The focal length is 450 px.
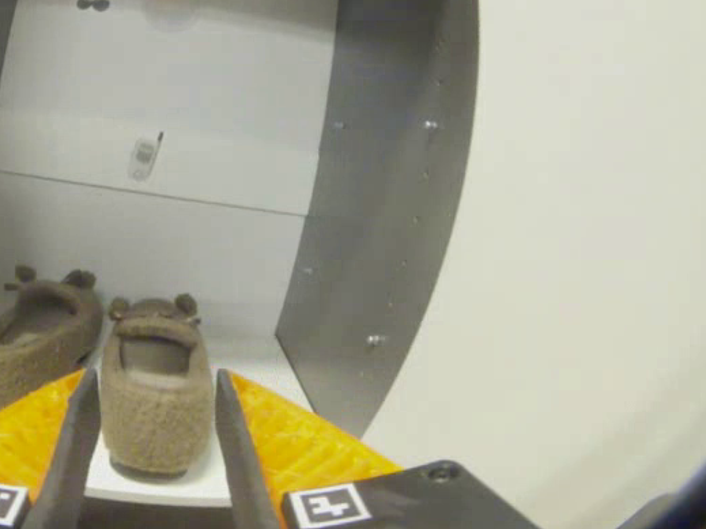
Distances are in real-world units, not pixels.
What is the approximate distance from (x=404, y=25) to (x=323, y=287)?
0.854 feet

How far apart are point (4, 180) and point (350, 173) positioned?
0.347 metres

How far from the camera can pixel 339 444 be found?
110mm

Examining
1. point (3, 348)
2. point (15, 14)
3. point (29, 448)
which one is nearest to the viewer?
point (29, 448)

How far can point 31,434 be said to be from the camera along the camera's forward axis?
0.280 ft

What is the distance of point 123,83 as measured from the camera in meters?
0.362

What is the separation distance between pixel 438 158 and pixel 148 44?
32.6cm

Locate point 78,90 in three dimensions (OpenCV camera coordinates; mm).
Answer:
(-261, -197, 344)

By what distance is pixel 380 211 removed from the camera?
0.321m

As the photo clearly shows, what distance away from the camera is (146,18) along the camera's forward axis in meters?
0.350

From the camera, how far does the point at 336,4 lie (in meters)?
0.424

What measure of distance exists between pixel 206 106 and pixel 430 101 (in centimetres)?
25.2

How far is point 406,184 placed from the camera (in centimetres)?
28.7

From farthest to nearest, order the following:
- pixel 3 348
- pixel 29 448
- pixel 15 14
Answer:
pixel 15 14 > pixel 3 348 > pixel 29 448

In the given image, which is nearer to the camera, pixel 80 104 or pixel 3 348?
pixel 3 348

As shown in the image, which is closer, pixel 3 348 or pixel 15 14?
pixel 3 348

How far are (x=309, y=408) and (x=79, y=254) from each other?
0.293 metres

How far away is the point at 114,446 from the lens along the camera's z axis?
21.3 cm

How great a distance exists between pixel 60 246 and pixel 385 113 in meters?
0.354

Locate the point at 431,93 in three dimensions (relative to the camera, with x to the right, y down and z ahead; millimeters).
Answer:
(56, -116, 259)

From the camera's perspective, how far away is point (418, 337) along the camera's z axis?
0.237 m

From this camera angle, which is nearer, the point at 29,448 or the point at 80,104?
the point at 29,448

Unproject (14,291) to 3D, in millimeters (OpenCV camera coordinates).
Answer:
(-363, 48, 387)
